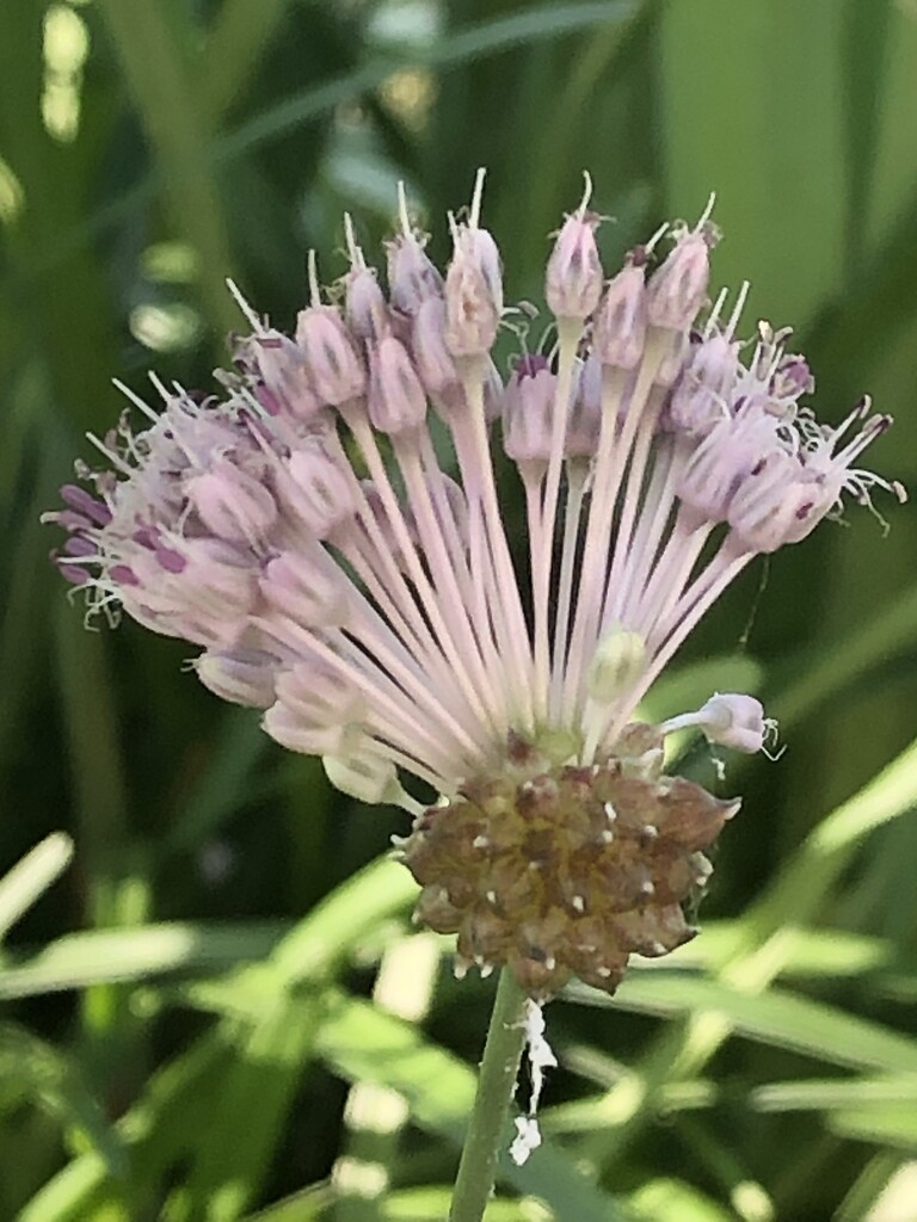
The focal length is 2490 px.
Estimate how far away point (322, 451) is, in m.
0.136
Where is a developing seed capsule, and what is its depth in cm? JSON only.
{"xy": [574, 265], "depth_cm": 13.9}
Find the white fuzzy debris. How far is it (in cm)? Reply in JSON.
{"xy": [537, 1075], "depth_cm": 14.6}
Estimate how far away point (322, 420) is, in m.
0.139
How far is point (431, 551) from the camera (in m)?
0.136
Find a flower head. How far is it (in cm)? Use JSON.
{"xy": [445, 586], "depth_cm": 13.5}
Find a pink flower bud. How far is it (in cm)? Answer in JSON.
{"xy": [473, 294], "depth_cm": 13.6}
